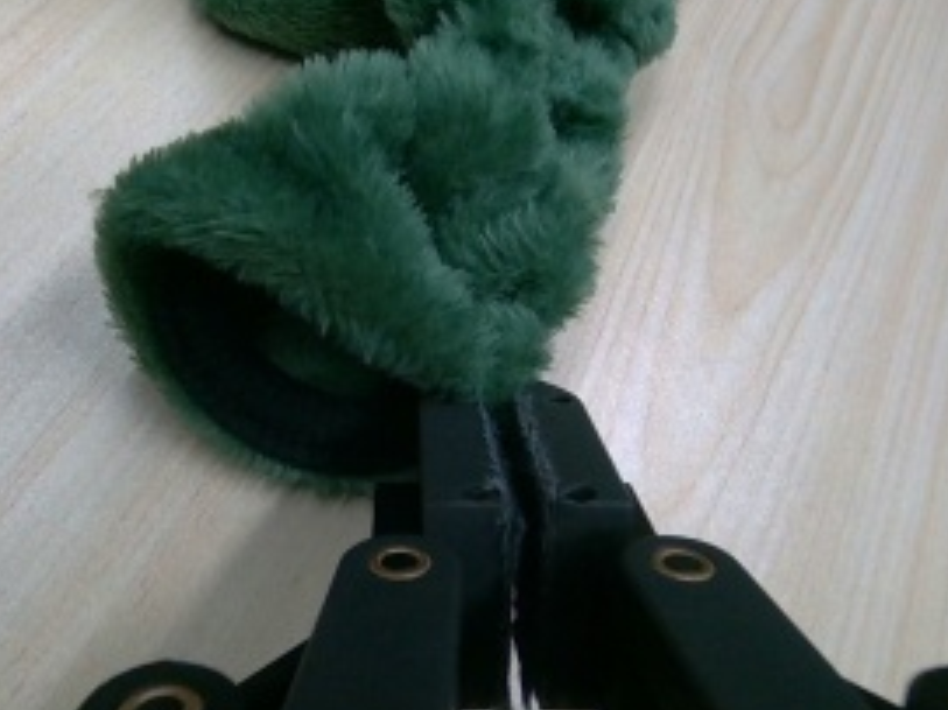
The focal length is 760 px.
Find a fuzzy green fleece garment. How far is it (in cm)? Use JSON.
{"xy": [348, 246], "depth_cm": 8.2}
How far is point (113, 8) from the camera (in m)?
0.125
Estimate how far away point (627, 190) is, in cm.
14.3
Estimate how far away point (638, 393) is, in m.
0.129
